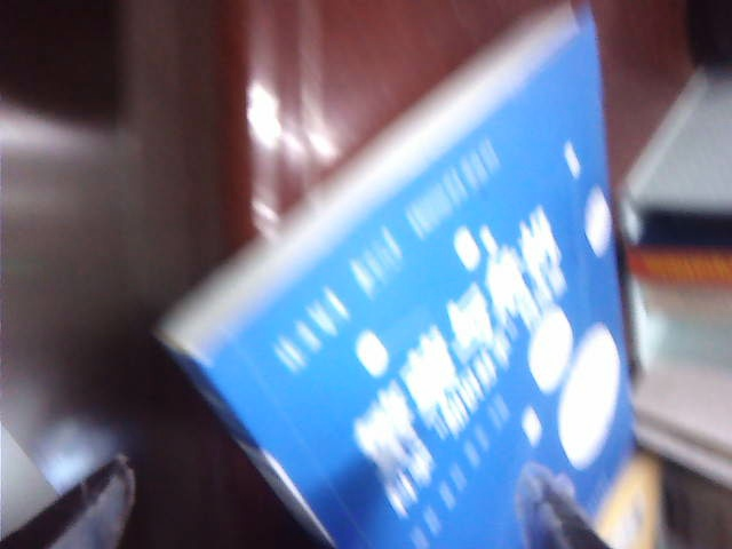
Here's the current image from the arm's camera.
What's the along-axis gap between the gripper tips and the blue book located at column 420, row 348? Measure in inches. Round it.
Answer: ~2 inches
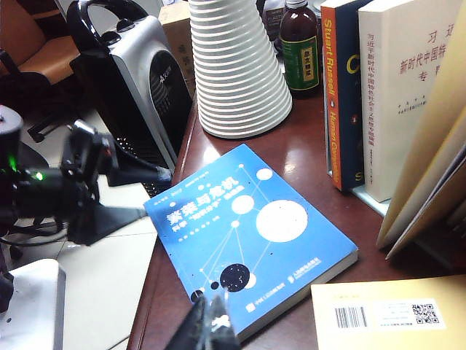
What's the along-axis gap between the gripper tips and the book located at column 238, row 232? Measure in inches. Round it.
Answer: ~9 inches
